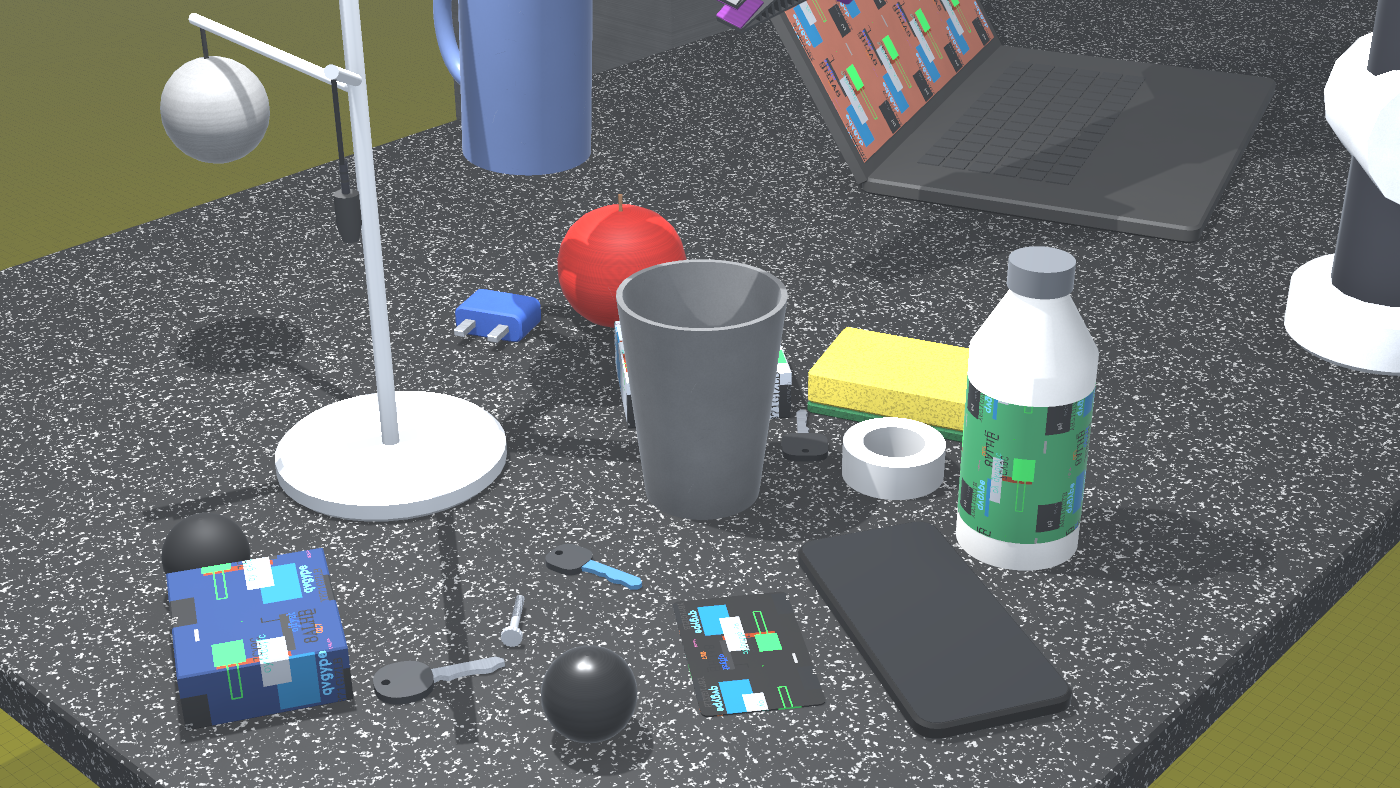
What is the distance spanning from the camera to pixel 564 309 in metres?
1.12

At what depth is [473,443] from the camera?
0.94 m

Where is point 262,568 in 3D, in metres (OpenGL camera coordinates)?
(-0.197, -0.079, -0.813)

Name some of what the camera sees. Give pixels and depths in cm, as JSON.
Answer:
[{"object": "box", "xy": [257, 638], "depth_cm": 76.5}]

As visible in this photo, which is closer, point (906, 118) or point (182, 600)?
point (182, 600)

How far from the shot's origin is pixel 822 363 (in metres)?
0.99

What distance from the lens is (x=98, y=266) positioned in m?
1.18

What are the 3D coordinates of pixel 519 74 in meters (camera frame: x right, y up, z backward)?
(-0.089, 0.158, -0.894)

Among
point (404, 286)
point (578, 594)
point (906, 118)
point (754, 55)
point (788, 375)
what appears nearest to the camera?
point (578, 594)

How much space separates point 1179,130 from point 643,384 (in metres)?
0.67

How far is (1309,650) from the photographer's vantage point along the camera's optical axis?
1894 millimetres

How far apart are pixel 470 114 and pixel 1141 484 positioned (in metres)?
0.39

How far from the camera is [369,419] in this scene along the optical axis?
0.96 metres

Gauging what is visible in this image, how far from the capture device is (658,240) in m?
1.06

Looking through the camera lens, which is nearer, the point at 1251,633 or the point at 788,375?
the point at 1251,633

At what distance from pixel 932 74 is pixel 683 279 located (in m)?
0.59

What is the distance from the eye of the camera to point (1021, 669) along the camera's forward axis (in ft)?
2.55

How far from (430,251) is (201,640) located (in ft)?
1.58
